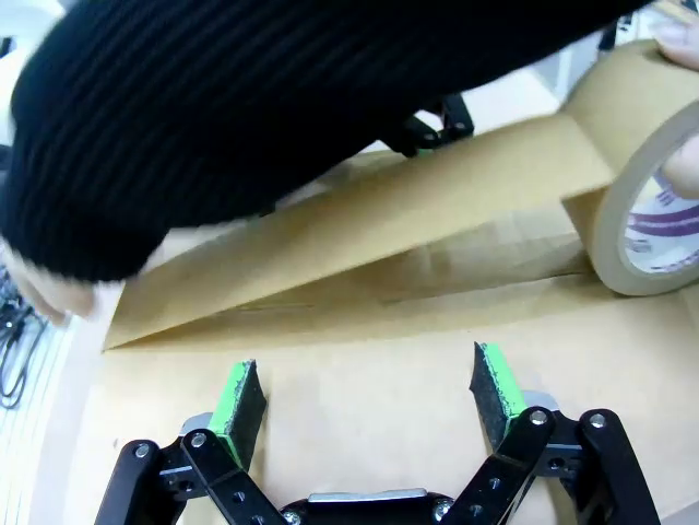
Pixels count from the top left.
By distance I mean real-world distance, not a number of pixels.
The vector from the spot at pixel (474,454) to the spot at pixel (500,234) has a length of 193 mm.
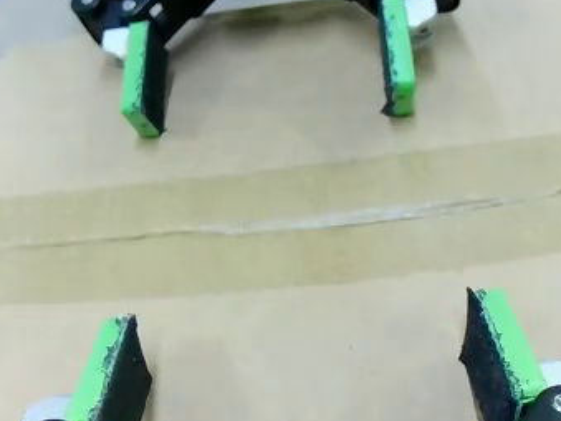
The vector from the spot at pixel (119,348) to the spot at pixel (436,222) has a length of 91 mm.
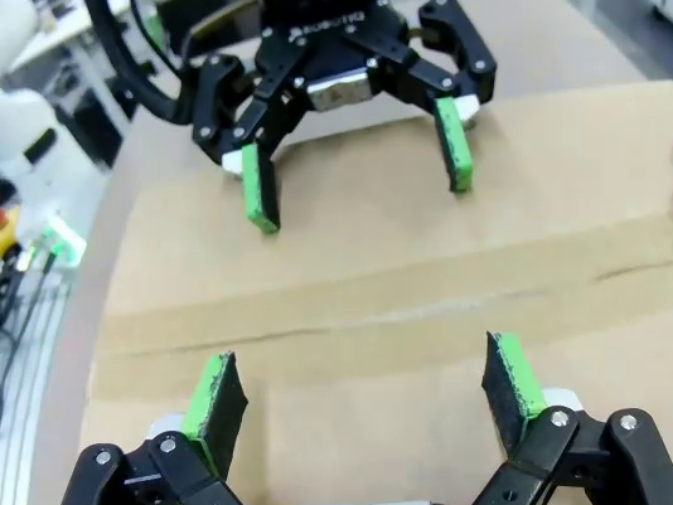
The vector from the spot at pixel (32,100) to the spot at pixel (536,11) has a length of 651 mm.
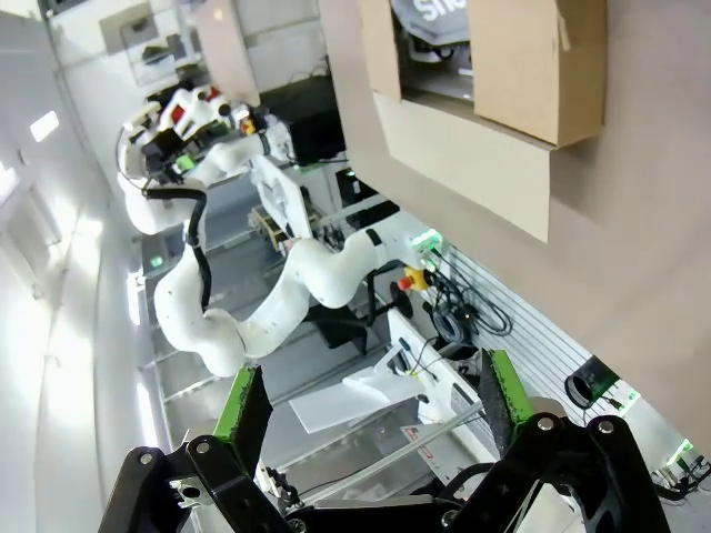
The vector from the spot at pixel (340,43) to the spot at pixel (61,446) has a length of 2373 mm.
